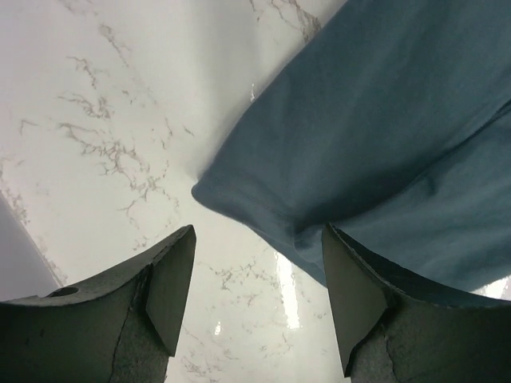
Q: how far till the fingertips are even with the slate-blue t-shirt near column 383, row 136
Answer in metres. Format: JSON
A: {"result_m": 0.072}
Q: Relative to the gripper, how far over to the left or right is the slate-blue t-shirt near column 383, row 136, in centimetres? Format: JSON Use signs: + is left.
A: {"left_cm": -8.0}
